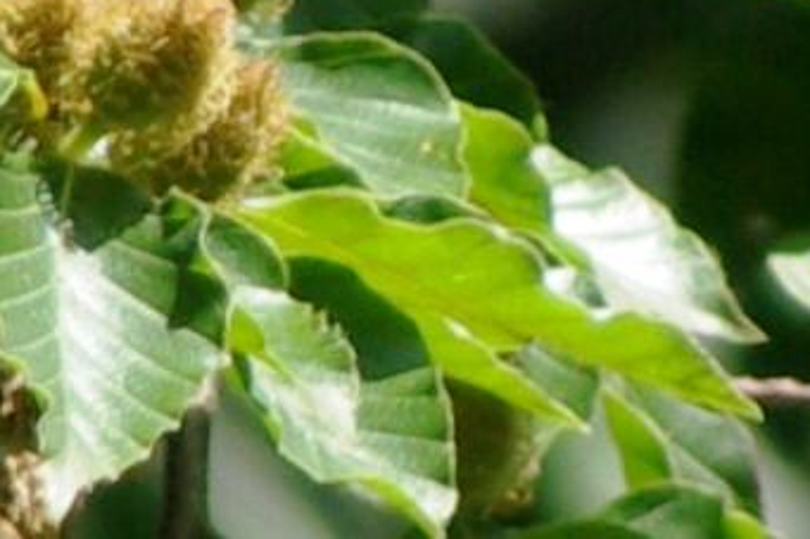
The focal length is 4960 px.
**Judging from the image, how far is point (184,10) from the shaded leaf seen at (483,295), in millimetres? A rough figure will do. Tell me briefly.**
Estimated: 46 mm.

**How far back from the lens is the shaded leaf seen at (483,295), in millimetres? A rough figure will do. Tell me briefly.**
Roughly 542 mm from the viewpoint.

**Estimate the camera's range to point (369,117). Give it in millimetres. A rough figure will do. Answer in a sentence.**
The camera is 576 mm from point (369,117).

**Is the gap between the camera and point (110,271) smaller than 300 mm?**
no

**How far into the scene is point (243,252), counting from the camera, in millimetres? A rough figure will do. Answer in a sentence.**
The depth is 535 mm.

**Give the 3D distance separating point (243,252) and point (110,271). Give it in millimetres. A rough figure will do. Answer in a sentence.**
That's roughly 17 mm.

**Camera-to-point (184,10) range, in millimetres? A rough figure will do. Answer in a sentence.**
It's about 533 mm away.

